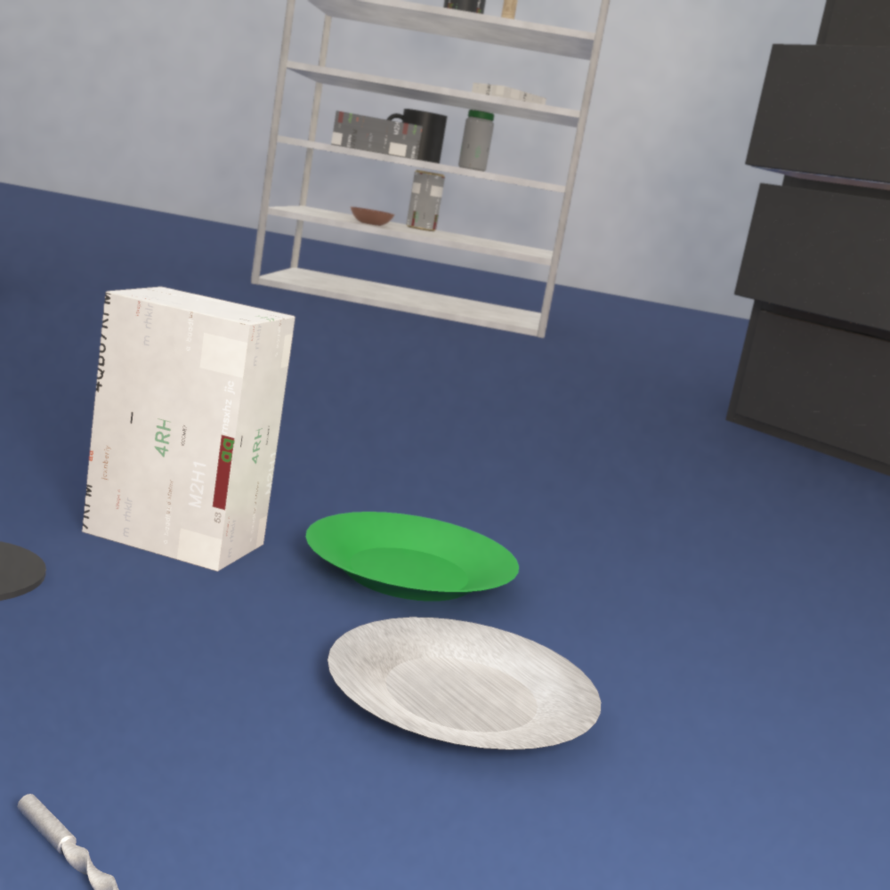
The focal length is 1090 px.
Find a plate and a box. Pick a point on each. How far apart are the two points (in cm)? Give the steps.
Plate: pixel (465, 683), depth ≈ 61.3 cm
Box: pixel (186, 424), depth ≈ 70.4 cm
Difference across the image ≈ 23.1 cm
Depth difference = 70.4 − 61.3 = 9.1 cm
Straight-line distance = √(difference across the image² + depth difference²) = √(23.1² + 9.1²) = 24.8 cm
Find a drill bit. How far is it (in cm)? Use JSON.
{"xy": [64, 842], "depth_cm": 41.7}
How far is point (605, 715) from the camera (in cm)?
61.3
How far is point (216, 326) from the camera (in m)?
0.685
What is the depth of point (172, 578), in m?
0.693
